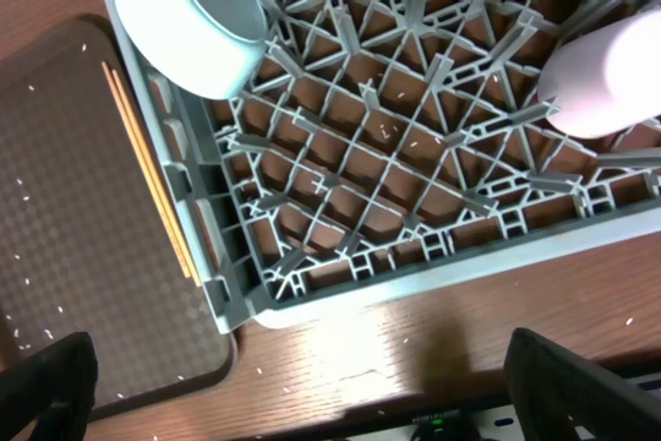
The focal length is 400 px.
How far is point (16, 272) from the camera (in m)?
0.47
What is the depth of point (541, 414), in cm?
8.2
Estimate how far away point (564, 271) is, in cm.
34.2
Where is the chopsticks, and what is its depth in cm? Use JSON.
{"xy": [149, 173], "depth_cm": 41.0}
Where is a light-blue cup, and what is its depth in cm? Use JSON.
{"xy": [195, 43], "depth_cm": 27.0}
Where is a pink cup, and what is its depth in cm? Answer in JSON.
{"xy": [626, 76], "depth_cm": 22.5}
